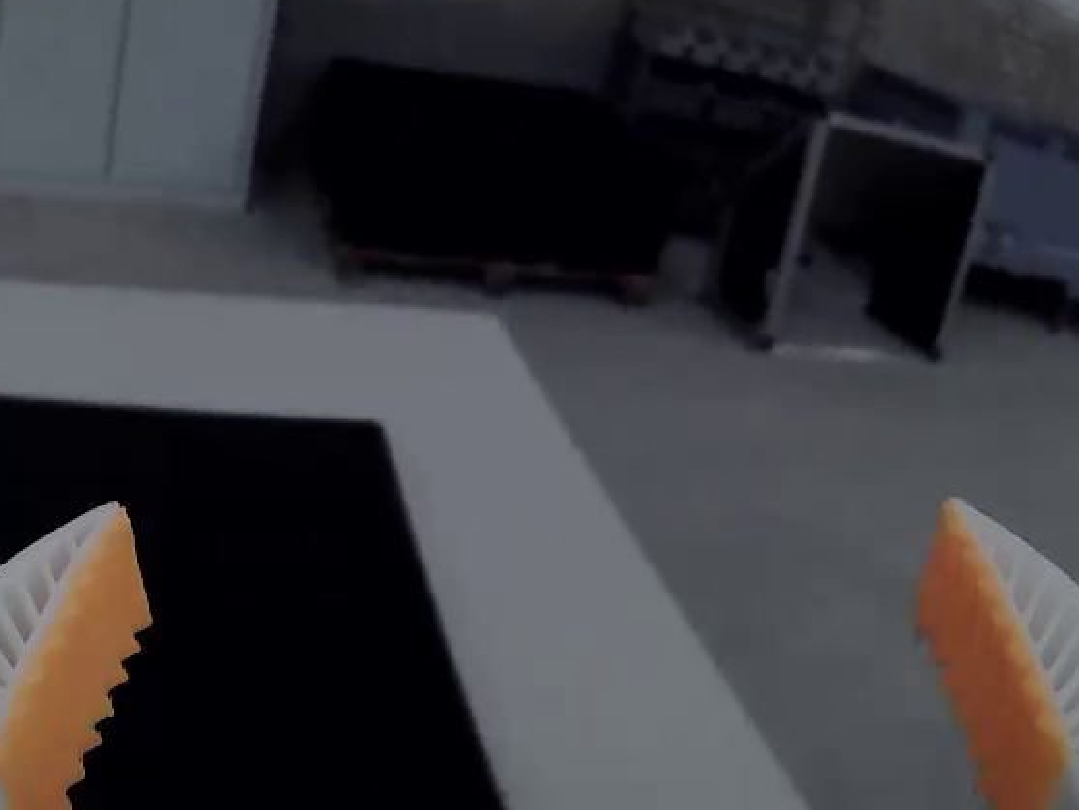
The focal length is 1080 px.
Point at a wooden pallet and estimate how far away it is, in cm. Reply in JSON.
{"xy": [495, 277], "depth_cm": 322.6}
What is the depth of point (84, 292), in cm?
102.8
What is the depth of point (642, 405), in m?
2.663
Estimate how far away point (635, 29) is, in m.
3.610
